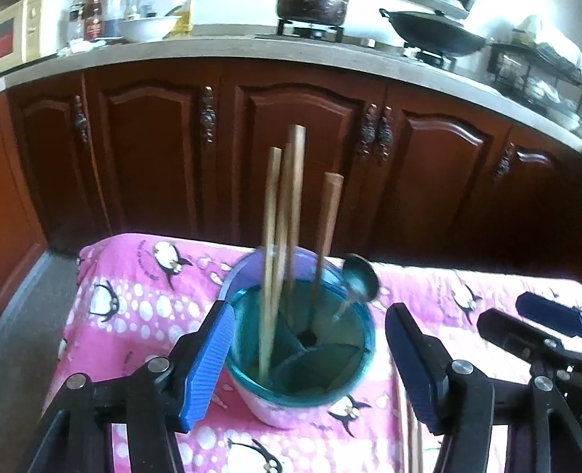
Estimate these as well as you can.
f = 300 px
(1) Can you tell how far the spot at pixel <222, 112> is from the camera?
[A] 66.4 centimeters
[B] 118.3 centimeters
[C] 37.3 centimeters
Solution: A
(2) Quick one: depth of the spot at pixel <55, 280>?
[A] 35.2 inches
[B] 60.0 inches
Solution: A
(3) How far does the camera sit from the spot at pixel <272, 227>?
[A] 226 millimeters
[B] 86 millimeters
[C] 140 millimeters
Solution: A
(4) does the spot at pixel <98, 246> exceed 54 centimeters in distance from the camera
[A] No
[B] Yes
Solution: A
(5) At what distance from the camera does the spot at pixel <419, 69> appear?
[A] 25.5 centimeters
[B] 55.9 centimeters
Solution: B
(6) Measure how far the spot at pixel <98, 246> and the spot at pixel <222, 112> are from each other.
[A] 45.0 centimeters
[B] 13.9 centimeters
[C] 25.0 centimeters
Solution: A
